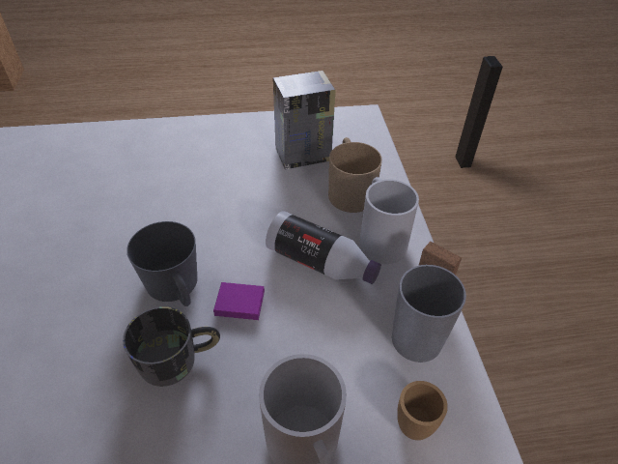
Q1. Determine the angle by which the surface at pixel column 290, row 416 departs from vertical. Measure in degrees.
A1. 90

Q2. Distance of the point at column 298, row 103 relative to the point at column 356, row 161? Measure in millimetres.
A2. 131

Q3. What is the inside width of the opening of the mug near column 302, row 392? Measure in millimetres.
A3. 74

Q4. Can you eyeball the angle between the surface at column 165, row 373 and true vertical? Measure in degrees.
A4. 4

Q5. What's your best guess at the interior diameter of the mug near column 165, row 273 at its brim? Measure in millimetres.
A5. 83

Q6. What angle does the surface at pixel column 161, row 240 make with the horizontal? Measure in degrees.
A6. 84

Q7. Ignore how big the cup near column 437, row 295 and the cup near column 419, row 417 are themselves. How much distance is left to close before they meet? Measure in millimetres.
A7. 49

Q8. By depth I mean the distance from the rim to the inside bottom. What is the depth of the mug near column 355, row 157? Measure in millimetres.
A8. 76

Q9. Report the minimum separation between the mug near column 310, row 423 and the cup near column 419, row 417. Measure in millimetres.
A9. 63

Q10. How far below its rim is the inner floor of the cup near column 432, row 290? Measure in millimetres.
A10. 102

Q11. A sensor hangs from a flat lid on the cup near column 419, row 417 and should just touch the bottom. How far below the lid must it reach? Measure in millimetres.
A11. 47

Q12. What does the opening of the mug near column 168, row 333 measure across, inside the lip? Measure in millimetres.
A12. 71

